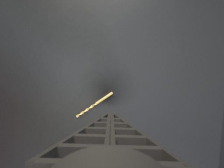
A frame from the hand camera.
Operator: Quick one: depth of the spot at 23,82? Reply in plain English.
Robot: About 156 millimeters from the camera.
Operator: Find the distance between the spot at 190,131 and the camera. Reply in plain English.
Robot: I'd estimate 178 millimeters.
Operator: Please tell me the depth of the spot at 36,124 as seen from the camera. Reply in plain English.
Robot: 167 millimeters.
Operator: The spot at 182,9 is how far from the camera? Reply in plain English.
Robot: The camera is 146 millimeters from the spot at 182,9.
Operator: What's the range from the camera to the spot at 79,123? Reply in plain English.
Robot: The depth is 169 millimeters.
Operator: Taking 60 millimeters as the threshold, is the spot at 11,83 beyond it from the camera?
Robot: Yes
Operator: Camera distance of the spot at 90,11? Reply in plain English.
Robot: 143 millimeters from the camera.
